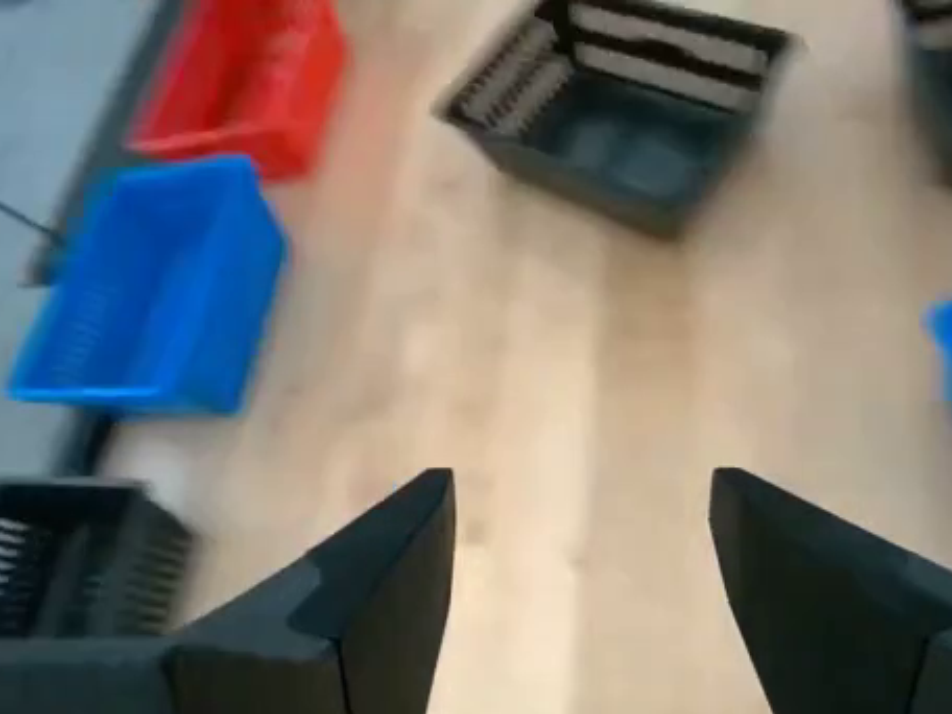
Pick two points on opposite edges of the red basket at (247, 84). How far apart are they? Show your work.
Actual size ≈ 12.2 cm
Opposite edges: (165, 65), (333, 95)
Size in the image = √((333 − 165)² + (95 − 65)²) = 171 px
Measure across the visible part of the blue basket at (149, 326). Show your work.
Actual size ≈ 12.0 cm
Opposite edges: (69, 260), (263, 317)
Size in the image = √((263 − 69)² + (317 − 260)²) = 202 px
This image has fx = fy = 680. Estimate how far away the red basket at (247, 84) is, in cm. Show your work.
Distance from the camera = focal length × actual size / size in the image = 680 × 12.2 / 171 = 48.5 cm
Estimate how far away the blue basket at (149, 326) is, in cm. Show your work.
Distance from the camera = focal length × actual size / size in the image = 680 × 12.0 / 202 = 40.4 cm
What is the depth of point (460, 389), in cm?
35.5
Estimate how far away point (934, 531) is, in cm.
26.1
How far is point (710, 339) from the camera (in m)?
0.323
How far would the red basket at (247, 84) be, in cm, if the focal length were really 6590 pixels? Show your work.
Distance from the camera = focal length × actual size / size in the image = 6590 × 12.2 / 171 = 470.2 cm
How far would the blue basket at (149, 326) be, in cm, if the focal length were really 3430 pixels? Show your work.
Distance from the camera = focal length × actual size / size in the image = 3430 × 12.0 / 202 = 203.8 cm
